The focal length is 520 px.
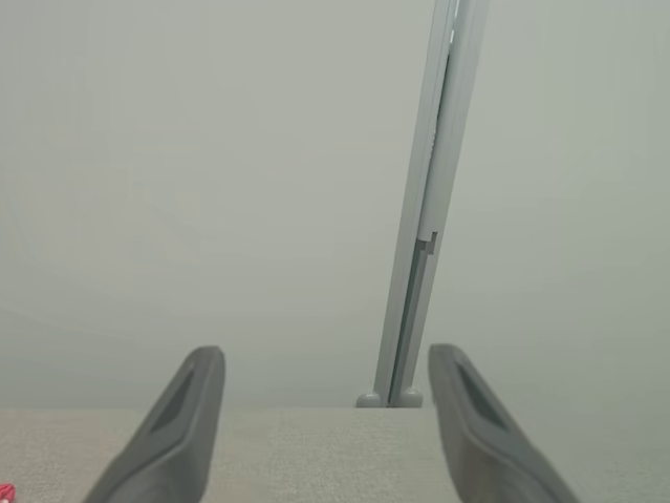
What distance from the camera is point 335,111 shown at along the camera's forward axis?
68.6 centimetres

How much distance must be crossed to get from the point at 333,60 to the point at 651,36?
1.547 feet

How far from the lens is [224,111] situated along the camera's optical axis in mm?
654

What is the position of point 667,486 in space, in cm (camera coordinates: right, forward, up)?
(27.4, 40.9, -19.3)

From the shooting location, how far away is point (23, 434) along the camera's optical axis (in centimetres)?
39.8

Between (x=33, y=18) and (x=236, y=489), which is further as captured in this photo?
(x=33, y=18)

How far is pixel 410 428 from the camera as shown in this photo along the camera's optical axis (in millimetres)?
471

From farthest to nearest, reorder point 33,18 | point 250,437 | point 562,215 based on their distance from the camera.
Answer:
1. point 562,215
2. point 33,18
3. point 250,437

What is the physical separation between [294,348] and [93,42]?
46.1 cm

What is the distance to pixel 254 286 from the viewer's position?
0.71 m

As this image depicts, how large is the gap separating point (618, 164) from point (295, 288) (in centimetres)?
52.7

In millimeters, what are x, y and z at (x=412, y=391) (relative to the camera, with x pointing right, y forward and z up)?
(125, 827, -228)

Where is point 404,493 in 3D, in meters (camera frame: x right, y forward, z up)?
(0.050, 0.363, -0.175)

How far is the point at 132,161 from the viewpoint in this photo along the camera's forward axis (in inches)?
25.24

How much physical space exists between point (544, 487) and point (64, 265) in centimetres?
68.9

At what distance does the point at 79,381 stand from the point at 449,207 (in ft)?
1.87

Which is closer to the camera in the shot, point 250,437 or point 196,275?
point 250,437

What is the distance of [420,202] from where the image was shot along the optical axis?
2.451ft

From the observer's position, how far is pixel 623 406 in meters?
0.93

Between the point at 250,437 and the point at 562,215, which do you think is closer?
the point at 250,437

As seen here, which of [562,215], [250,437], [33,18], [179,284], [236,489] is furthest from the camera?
[562,215]

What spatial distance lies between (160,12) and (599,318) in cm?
79.5

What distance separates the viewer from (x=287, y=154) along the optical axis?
0.68 metres
